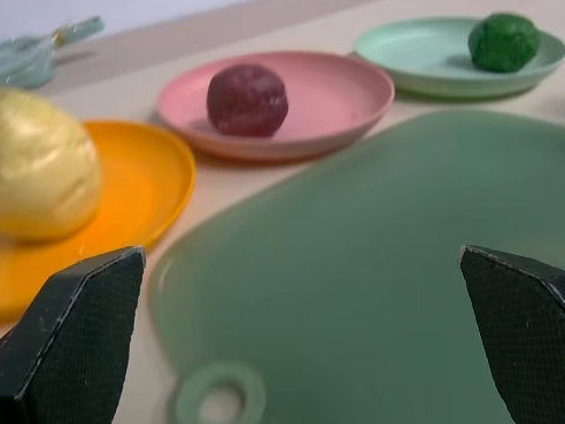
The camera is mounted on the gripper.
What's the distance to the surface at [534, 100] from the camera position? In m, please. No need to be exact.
0.38 m
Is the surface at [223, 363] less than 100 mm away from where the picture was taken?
nope
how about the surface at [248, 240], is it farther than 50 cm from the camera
nope
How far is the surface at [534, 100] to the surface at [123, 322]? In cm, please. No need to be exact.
40 cm
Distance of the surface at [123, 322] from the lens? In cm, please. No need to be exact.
9 cm
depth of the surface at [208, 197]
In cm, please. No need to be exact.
29 cm
